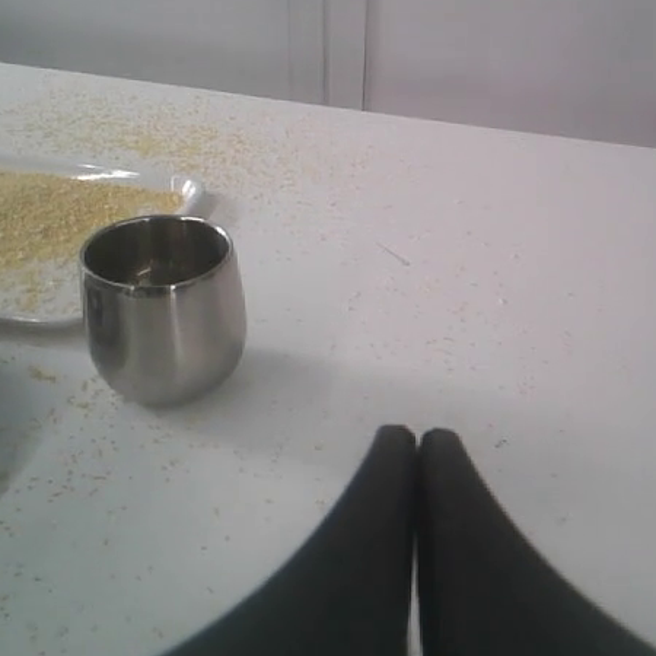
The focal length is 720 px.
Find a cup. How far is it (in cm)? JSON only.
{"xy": [159, 273], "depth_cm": 37.9}
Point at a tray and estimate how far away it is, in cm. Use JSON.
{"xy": [56, 309], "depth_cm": 42.2}
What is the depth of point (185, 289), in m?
0.331
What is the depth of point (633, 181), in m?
0.632
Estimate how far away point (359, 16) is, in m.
1.014
